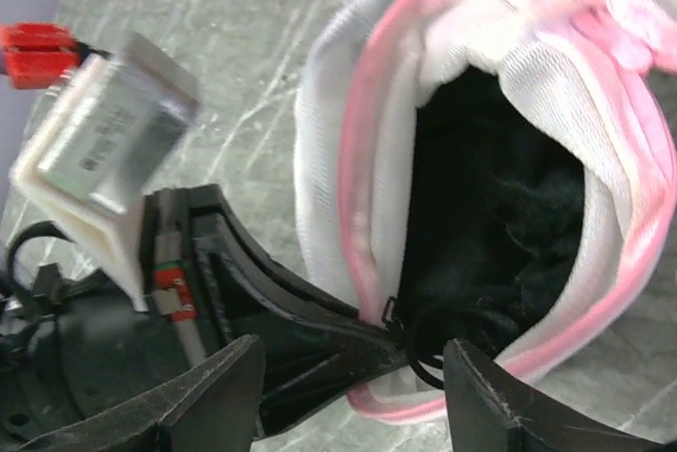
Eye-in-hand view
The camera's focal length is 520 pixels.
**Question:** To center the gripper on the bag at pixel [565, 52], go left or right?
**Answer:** right

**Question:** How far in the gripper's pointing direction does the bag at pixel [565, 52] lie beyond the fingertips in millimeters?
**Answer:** 57 mm

